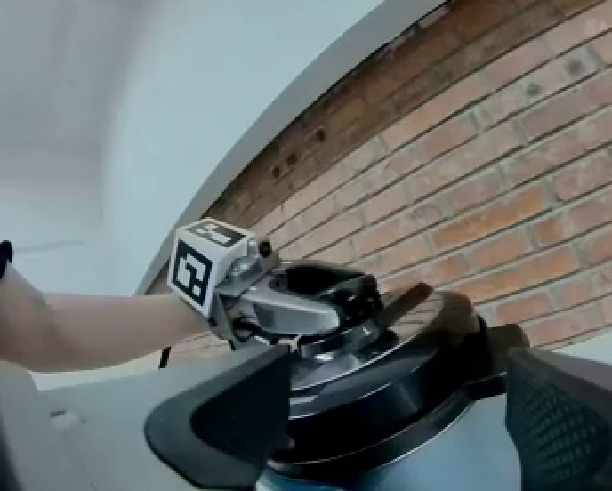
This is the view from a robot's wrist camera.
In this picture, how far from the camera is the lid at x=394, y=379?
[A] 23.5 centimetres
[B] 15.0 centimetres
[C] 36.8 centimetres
B
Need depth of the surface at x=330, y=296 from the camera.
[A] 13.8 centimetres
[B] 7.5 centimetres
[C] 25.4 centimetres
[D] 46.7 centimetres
C
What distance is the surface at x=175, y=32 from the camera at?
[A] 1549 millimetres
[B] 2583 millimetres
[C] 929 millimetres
C
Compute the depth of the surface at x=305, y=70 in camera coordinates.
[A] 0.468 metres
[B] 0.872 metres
A
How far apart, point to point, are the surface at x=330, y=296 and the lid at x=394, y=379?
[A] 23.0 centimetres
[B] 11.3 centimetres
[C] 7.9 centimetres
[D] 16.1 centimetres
B
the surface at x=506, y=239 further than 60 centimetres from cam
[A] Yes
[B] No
B
